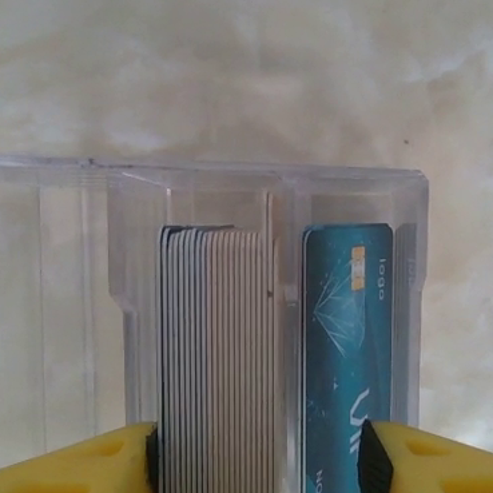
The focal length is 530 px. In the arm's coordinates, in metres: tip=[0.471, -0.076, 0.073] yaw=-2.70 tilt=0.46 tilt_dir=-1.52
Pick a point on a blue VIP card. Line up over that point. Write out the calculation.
Blue VIP card: pixel (348, 262)
Spot straight below the gripper: (266, 447)
Gap right in the picture ≈ 0.018 m
Gap up in the picture ≈ 0.033 m
Picture right, in the arm's axes = (cos(yaw), sin(yaw)) = (cos(-2.70), sin(-2.70)) = (-0.904, -0.427)
Picture up, in the arm's axes = (-sin(yaw), cos(yaw)) = (0.427, -0.904)
Move = gap right * picture right + gap up * picture up = 0.018 * (-0.904, -0.427) + 0.033 * (0.427, -0.904) = (-0.002, -0.038) m
Target = tip + move = (0.471, -0.076) + (-0.002, -0.038) = (0.469, -0.114) m
Length of the move = sqrt((-0.002)^2 + (-0.038)^2) = 0.038 m
Lined up to begin with (within 0.02 m)? 0.038 >= 0.02, so no
